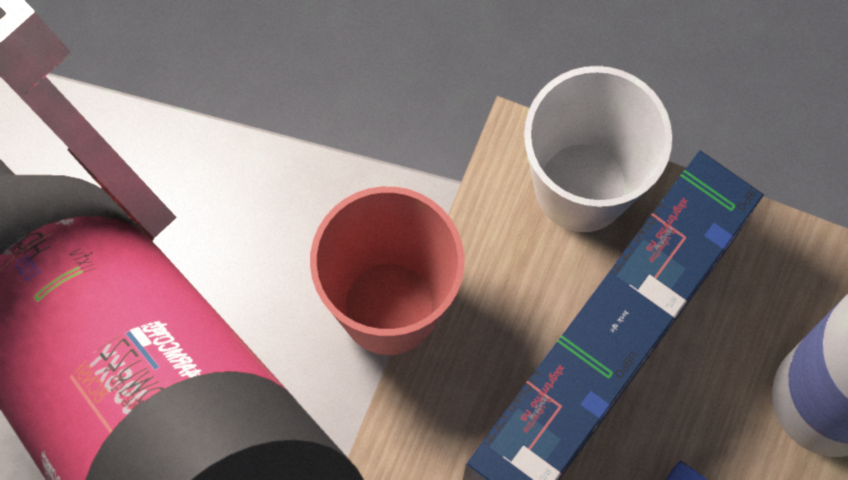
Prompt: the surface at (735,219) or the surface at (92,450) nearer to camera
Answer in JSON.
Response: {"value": "surface at (92,450)"}

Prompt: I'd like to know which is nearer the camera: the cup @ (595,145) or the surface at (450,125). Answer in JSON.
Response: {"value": "cup @ (595,145)"}

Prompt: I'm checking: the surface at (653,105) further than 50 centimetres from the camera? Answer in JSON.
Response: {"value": true}

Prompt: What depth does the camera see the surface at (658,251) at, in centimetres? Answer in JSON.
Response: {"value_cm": 84.3}

